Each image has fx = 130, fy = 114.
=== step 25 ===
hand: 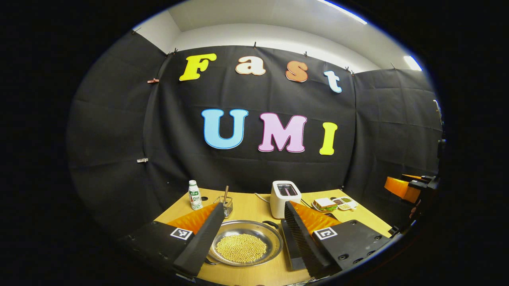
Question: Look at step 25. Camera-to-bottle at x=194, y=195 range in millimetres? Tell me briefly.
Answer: The depth is 546mm.

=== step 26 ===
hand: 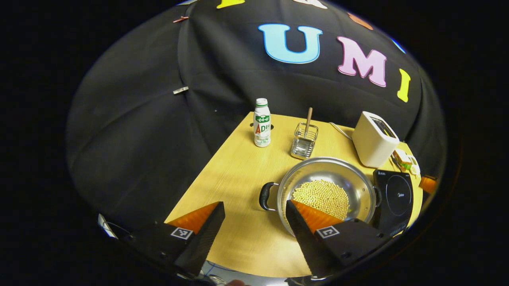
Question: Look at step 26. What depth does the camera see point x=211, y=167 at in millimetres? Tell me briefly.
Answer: 404mm or so.

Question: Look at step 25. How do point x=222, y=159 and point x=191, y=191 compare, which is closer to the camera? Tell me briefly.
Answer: The closer one is point x=191, y=191.

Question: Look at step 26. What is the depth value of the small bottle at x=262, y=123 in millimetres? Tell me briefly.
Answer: 416mm.

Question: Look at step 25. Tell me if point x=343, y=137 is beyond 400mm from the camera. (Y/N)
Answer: Y

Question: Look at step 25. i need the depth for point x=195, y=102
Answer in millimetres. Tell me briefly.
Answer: That's 853mm.

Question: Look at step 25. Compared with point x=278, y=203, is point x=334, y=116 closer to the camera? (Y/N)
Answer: N

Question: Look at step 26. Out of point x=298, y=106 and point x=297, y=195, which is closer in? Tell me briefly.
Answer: I'd say point x=297, y=195.

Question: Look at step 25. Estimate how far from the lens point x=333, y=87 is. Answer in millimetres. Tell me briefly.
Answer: Depth: 915mm.

